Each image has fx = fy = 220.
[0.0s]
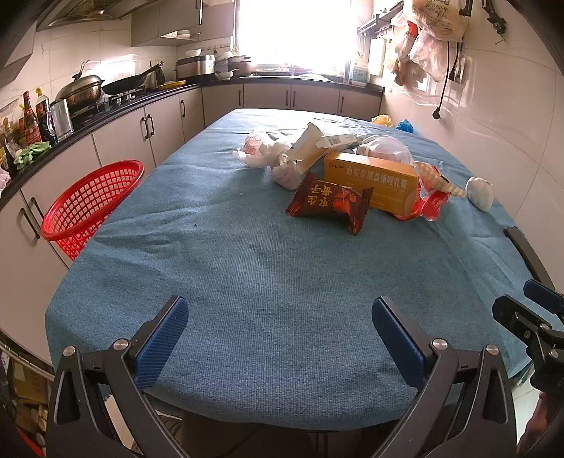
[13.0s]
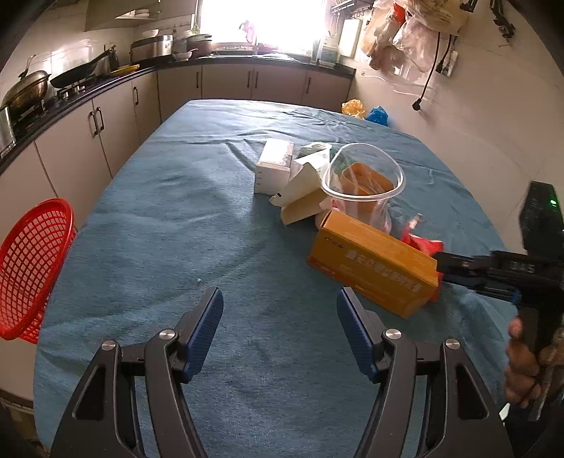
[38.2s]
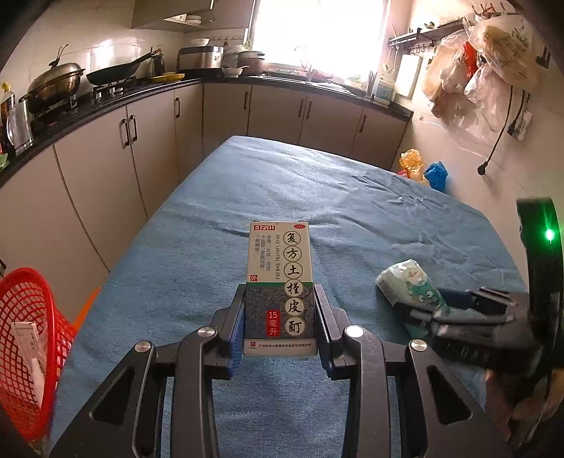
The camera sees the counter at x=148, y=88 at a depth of 740mm.
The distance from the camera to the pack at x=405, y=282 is 179mm.
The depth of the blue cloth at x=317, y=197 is 294mm.
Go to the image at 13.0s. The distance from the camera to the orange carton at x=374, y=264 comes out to 146mm.
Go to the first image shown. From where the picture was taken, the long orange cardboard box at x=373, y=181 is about 208mm away.
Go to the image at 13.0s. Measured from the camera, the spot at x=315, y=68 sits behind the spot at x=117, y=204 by 998mm.
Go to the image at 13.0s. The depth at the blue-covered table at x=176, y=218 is 194mm.
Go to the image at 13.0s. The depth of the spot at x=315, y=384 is 119mm.
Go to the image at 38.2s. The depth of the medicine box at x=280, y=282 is 110mm.
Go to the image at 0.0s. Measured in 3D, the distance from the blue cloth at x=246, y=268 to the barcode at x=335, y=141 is 172mm.
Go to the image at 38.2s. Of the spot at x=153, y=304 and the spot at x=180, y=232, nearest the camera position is the spot at x=153, y=304.
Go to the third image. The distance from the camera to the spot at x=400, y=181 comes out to 397mm.
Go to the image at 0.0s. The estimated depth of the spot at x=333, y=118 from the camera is 562mm.
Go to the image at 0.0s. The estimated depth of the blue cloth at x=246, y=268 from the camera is 164mm.
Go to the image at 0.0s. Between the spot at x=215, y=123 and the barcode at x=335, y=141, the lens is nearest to the barcode at x=335, y=141.
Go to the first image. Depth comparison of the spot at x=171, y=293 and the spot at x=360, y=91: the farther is the spot at x=360, y=91.
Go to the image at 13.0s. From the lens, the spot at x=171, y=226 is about 188mm away.
